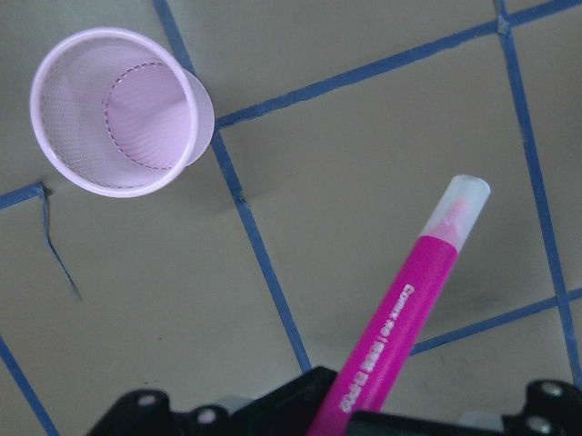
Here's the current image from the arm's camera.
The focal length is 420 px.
> Depth reading at the spot at pixel (475, 15) (cm)? Just the number.
32.3
> Kindly provide the distance between the spot at pixel (343, 216) and the spot at pixel (475, 15). Give it in cm. Just the number.
18.5
> I'd like the distance from the camera to the spot at pixel (343, 216). Give it in cm. Just the number.
35.3
